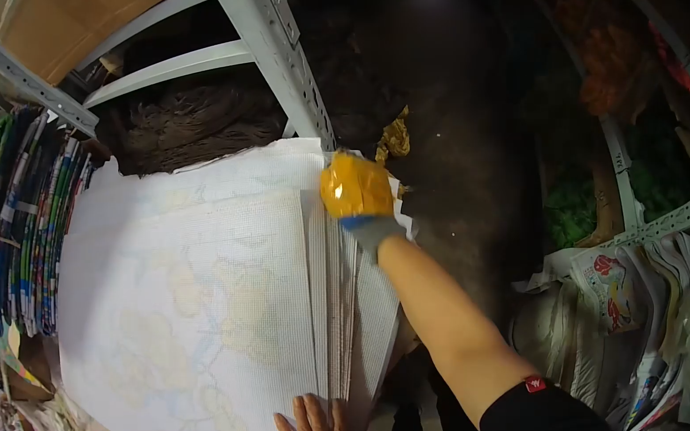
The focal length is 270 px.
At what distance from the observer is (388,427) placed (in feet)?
2.736

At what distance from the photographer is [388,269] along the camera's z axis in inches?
11.37

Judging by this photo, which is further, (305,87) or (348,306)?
(348,306)

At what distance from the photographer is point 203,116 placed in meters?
0.315

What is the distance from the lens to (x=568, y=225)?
0.737 m

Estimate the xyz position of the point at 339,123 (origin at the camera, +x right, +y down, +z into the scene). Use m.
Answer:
(-0.007, -0.138, 0.394)

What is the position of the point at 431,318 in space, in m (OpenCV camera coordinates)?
(0.090, 0.105, 0.256)

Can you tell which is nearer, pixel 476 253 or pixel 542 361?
pixel 542 361

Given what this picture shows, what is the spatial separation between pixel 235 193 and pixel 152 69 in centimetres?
21.5

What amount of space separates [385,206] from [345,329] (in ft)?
0.504

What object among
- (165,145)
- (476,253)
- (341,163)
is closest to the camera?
(341,163)

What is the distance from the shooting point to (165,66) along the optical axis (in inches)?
9.67

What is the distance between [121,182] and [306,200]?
0.400 meters

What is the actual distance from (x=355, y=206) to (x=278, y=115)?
0.173m

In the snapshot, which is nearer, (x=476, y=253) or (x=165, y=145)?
(x=165, y=145)

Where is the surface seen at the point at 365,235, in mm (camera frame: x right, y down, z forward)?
(23, 22, 301)

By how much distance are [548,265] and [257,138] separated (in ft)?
2.861

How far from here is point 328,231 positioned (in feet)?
1.114

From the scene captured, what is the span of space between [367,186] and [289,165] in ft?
0.382

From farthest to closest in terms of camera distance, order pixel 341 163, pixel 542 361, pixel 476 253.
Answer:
pixel 476 253
pixel 542 361
pixel 341 163

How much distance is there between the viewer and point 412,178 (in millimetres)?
1227

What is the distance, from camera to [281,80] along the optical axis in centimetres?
25.0

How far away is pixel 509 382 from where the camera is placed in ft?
0.520
